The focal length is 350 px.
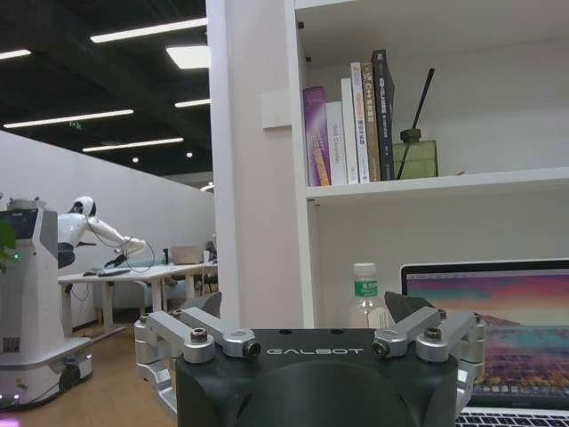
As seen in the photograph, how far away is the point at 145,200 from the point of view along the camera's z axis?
5.445m

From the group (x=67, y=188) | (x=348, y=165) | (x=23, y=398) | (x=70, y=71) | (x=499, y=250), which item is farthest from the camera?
(x=70, y=71)

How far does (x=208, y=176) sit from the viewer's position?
6.869 meters

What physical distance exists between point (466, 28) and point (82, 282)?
132.88 inches

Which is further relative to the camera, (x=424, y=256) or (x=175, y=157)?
(x=175, y=157)

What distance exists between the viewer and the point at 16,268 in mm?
2309

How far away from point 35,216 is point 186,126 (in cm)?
506.3

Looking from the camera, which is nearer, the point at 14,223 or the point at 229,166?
the point at 229,166

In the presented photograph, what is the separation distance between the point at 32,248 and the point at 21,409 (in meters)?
1.022

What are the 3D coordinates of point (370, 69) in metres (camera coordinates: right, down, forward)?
(0.162, -0.283, 0.662)

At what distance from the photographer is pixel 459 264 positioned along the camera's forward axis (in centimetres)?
46.3

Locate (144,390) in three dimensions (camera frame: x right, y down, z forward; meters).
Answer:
(-0.954, 1.167, 2.364)

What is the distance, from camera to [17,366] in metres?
2.195

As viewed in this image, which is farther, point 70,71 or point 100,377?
point 70,71

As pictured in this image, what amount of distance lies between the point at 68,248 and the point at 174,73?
169.90 inches

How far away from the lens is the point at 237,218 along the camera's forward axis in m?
0.904

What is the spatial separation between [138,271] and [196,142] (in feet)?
14.412

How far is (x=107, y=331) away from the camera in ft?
12.770

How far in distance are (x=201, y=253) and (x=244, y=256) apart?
3.785 metres

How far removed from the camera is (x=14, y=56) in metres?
4.934

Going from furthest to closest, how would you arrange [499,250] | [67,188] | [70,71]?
1. [70,71]
2. [67,188]
3. [499,250]

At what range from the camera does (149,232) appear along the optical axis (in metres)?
5.448

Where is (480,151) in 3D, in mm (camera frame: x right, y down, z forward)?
(447, -154, 796)
